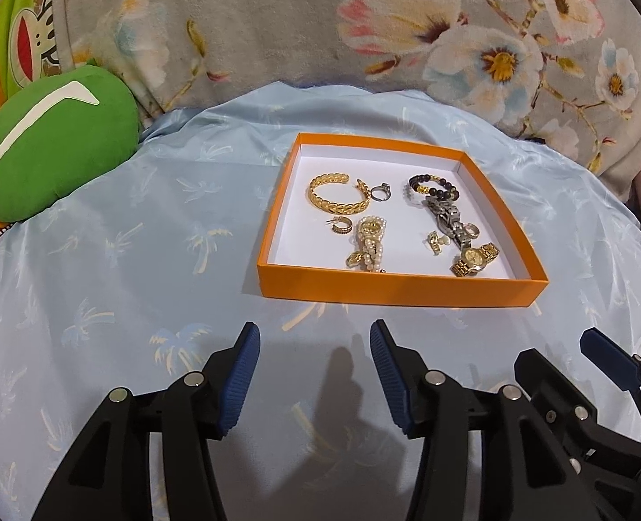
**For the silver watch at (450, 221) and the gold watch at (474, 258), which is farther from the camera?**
That would be the silver watch.

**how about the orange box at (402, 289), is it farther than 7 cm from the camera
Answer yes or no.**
Yes

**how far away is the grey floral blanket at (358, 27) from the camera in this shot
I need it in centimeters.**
The camera is 27.3 cm from the grey floral blanket at (358, 27).

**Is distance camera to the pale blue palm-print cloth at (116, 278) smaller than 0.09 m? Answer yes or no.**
No

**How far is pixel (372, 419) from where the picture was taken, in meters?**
About 0.116 m from the camera.

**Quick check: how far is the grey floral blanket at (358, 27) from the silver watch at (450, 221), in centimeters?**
About 30.4 cm, straight-line.

